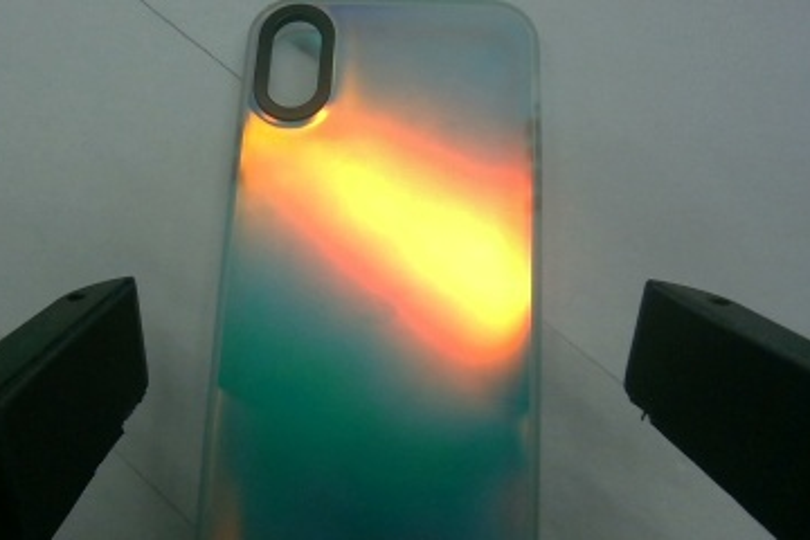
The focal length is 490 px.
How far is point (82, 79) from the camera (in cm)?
13.3
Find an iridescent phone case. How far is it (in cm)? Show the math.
Location: (390, 293)
Edges: (223, 270), (538, 270)
Span in the image = 538 - 223 = 315 px
Real span: about 7.8 cm
Depth = focal length * real span / span in the image = 490 * 7.8 / 315 = 12.1 cm
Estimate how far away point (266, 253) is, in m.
0.122
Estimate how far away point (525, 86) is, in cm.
12.9
